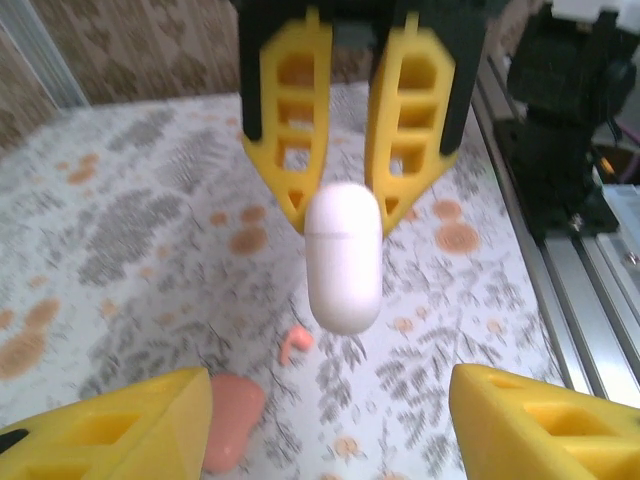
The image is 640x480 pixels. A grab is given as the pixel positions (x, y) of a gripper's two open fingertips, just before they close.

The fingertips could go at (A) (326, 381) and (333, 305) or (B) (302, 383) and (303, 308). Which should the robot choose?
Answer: B

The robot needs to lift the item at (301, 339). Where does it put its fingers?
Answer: [[282, 321], [316, 366]]

